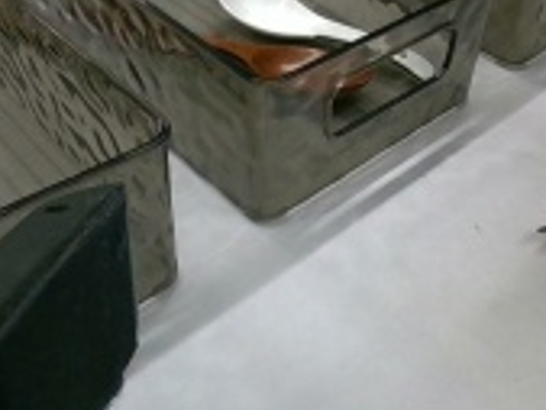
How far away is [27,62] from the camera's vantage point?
32.1 centimetres

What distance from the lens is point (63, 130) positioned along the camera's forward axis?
321 millimetres

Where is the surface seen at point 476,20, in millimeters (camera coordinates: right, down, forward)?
(98, -88, 324)

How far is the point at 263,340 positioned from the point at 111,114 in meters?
0.103

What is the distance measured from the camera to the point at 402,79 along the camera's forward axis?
1.251 feet

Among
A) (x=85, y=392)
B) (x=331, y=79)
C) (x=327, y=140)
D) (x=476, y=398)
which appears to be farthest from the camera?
(x=327, y=140)

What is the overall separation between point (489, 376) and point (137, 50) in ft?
0.662

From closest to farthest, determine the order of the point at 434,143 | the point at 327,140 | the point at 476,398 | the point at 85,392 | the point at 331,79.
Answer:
the point at 85,392
the point at 476,398
the point at 331,79
the point at 327,140
the point at 434,143

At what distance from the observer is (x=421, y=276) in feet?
0.946

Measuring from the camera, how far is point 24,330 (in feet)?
0.236

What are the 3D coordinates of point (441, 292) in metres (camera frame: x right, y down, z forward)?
(0.069, 0.035, 0.283)

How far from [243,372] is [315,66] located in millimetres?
116

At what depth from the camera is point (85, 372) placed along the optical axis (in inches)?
3.42

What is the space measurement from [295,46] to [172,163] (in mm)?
97

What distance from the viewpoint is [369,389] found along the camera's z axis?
0.828 feet

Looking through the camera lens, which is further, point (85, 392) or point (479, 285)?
point (479, 285)

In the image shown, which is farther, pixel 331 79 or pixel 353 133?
pixel 353 133

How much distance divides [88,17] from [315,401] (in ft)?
0.685

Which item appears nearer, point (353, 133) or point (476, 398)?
point (476, 398)

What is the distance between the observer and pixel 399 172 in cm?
33.2

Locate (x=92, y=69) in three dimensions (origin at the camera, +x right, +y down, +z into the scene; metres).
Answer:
(-0.067, -0.051, 0.268)

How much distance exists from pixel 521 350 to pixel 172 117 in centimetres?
17.8

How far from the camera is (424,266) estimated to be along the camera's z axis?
29.2 cm
